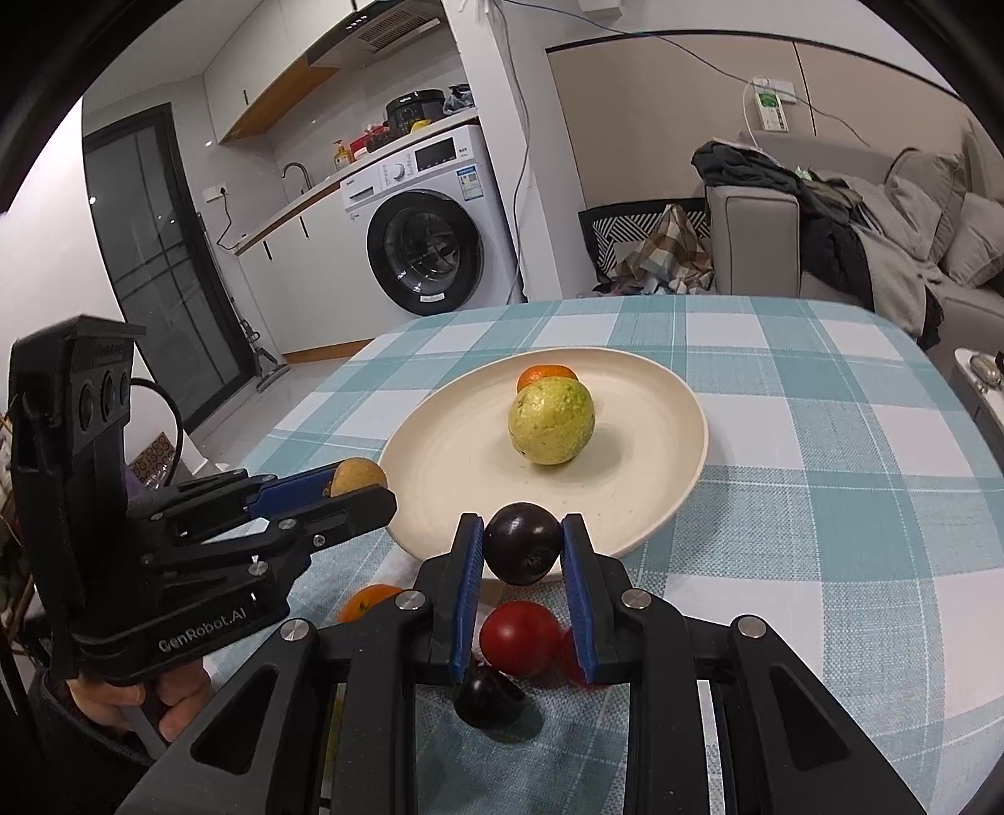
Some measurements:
the green-yellow fruit located at [552, 417] depth value:
7.8 inches.
the plate depth value:
10.0 inches.
true width of the green-yellow fruit located at [552, 417]:
1.8 inches.
